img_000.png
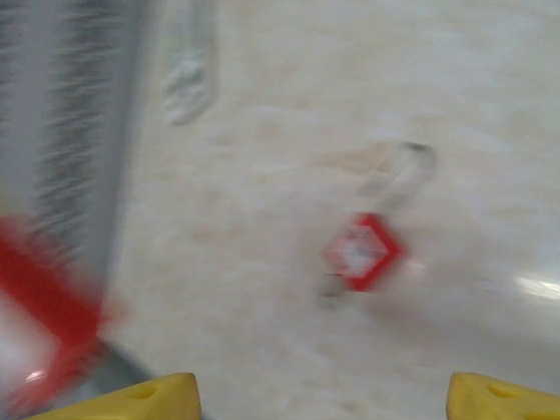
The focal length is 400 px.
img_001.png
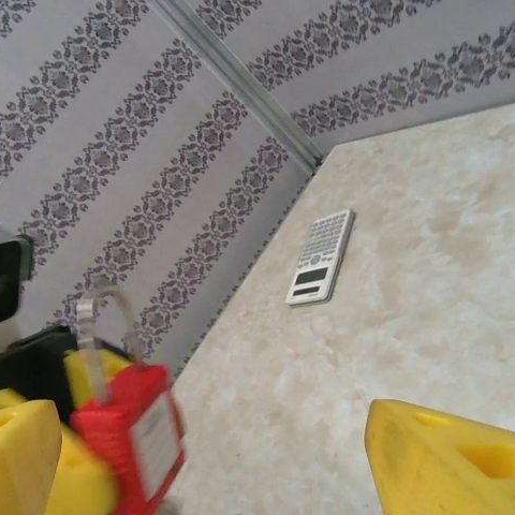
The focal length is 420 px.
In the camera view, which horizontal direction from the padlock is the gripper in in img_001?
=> right
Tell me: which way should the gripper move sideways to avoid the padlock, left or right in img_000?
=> left
